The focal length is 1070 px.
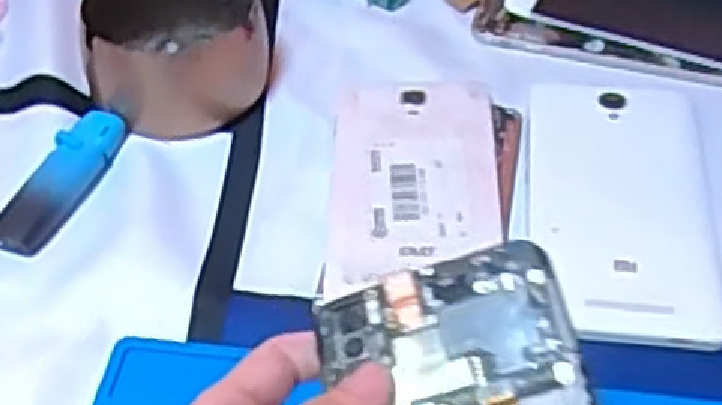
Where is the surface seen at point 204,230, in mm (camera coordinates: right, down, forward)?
(-67, 12, 456)

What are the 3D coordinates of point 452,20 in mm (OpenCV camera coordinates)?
(47, -95, 563)

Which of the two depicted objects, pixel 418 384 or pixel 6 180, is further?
pixel 6 180

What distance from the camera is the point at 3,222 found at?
449mm

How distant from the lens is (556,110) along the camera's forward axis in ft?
1.645

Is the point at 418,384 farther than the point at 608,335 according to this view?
No

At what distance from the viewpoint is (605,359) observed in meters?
0.403

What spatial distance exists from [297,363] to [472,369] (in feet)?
0.178

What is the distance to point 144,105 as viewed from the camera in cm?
49.7

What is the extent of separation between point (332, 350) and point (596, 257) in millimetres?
160

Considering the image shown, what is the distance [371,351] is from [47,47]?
1.003ft

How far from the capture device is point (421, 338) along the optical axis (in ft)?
0.992

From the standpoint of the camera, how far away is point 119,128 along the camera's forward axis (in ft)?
1.618

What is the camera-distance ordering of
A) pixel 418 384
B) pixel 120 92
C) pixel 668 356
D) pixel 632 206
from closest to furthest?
pixel 418 384, pixel 668 356, pixel 632 206, pixel 120 92

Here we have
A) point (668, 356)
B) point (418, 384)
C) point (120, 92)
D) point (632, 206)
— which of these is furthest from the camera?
point (120, 92)

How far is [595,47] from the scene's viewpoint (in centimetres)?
54.7

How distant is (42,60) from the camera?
529 mm

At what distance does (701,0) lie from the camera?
0.561m

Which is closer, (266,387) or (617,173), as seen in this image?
(266,387)

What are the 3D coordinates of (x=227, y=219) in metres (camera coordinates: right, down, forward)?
(-0.057, 0.007, 0.459)

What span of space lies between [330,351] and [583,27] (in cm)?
30.1

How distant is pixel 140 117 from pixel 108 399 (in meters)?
0.155
